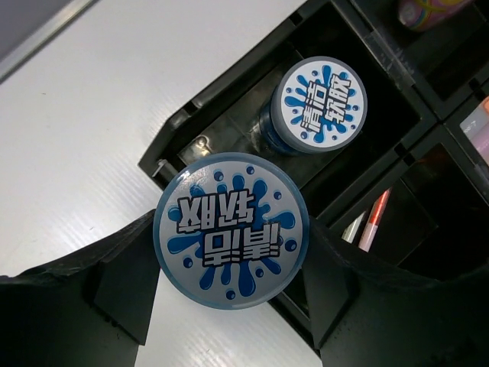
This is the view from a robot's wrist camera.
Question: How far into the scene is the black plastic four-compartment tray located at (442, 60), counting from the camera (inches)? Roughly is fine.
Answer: It's about 11 in away.

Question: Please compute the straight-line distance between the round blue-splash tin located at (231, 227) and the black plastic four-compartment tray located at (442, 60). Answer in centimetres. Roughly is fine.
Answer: They're about 29 cm apart.

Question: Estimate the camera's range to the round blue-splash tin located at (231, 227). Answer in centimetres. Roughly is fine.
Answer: 12 cm or so.

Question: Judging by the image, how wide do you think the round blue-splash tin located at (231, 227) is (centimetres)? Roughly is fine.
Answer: Close to 6 cm.

